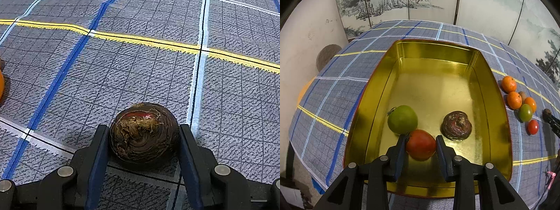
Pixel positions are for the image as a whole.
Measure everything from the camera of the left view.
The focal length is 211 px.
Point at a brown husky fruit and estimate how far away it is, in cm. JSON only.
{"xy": [143, 135], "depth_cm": 10.2}
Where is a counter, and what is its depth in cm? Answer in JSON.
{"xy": [247, 23], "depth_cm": 20.3}
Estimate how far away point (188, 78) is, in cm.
15.6
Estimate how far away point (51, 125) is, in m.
0.132
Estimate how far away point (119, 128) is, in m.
0.106
